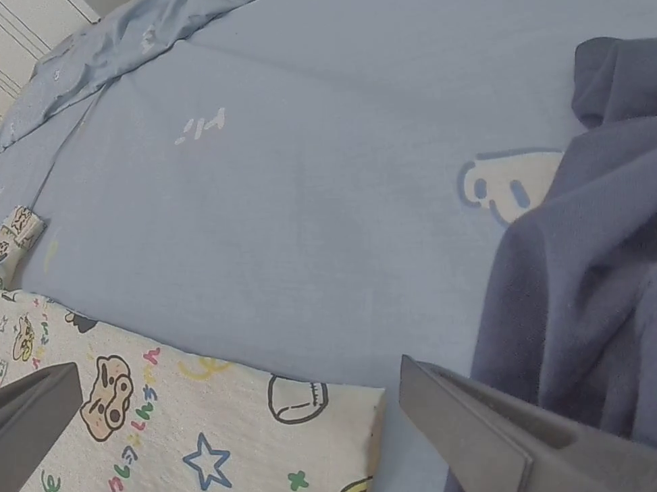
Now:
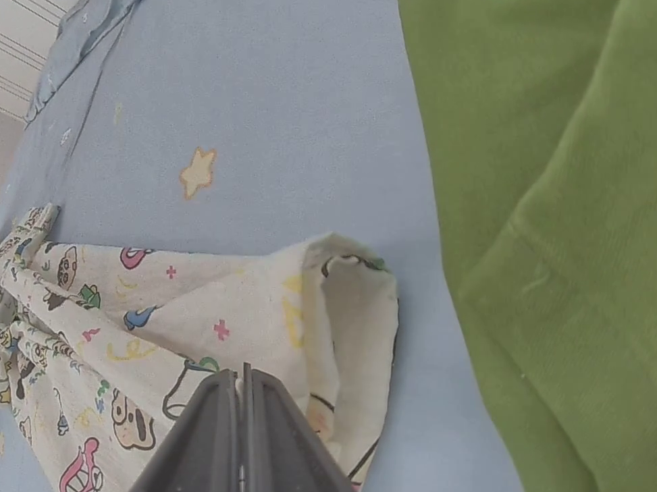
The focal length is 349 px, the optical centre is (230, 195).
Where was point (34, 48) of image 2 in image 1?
[11, 75]
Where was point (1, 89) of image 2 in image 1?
out of view
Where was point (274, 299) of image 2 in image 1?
moved
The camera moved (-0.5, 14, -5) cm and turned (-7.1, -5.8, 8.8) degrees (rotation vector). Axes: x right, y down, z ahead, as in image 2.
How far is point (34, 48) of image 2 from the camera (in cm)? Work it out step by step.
In image 1: (11, 75)
Lens distortion: too large to triangulate
Estimated depth ≈ 157.8 cm
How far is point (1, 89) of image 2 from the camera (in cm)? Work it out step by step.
In image 1: out of view, so can't triangulate
Estimated depth ≈ 192.7 cm
